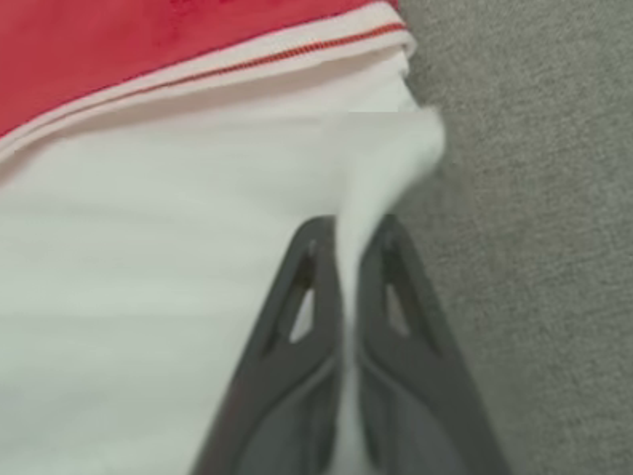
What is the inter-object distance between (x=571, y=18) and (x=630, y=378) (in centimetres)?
7.9

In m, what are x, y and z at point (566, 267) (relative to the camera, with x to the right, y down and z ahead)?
(0.048, 0.006, 0.152)

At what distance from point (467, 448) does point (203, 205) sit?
0.08 meters

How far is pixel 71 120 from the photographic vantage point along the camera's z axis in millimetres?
168

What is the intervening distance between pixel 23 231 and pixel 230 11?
0.08m

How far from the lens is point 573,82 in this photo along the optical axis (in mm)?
165

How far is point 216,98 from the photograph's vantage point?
172mm

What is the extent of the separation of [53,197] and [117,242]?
1.8 cm

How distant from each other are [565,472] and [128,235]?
8.8 cm

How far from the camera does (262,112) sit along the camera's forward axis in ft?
0.56

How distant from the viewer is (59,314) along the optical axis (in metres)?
0.14

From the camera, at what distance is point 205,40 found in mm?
185

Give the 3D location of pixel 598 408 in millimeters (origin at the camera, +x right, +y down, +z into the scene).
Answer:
(51, 31, 144)

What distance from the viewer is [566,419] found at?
144mm

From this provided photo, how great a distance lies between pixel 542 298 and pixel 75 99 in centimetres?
11.2

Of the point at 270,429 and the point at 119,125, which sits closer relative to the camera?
the point at 270,429

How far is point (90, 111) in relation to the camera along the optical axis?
17.2cm

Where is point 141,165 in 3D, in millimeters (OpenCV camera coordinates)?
(-33, -14, 150)

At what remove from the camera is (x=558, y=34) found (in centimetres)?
17.1
